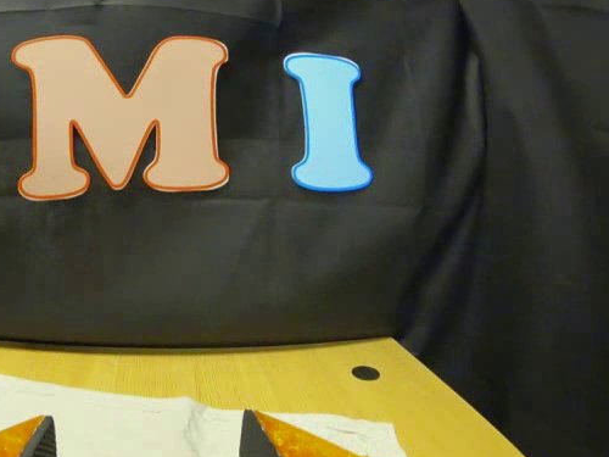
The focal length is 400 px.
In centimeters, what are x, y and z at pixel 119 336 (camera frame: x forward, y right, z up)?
(57.9, -30.2, -21.1)

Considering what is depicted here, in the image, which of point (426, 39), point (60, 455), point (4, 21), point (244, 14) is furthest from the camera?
point (426, 39)

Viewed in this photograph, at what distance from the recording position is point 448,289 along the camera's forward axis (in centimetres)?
87.3

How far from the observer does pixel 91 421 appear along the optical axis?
381 mm

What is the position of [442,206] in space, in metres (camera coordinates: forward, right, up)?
(0.816, 0.307, 0.055)

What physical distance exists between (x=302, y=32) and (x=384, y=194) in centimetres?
35.9

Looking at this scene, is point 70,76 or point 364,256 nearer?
point 70,76

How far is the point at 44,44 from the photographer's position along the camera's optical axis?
42.6cm

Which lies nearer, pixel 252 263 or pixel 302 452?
pixel 302 452

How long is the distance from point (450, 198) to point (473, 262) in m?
0.19

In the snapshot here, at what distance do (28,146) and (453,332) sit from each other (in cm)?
99.4

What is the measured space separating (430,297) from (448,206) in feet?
0.75

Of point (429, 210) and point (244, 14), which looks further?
point (429, 210)

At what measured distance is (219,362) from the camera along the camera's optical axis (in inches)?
23.96

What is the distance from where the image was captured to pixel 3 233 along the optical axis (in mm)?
464

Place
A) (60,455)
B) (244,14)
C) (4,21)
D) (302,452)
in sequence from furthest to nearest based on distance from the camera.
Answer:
(244,14) → (4,21) → (60,455) → (302,452)

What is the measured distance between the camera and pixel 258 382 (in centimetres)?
56.7

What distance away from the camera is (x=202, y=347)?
652 millimetres

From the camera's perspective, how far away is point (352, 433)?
46.7 centimetres

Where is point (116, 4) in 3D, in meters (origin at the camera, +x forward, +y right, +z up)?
(0.465, -0.243, 0.406)

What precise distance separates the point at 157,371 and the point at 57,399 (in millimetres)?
172

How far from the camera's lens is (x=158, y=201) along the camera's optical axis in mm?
563

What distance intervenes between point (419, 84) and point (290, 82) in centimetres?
29.4
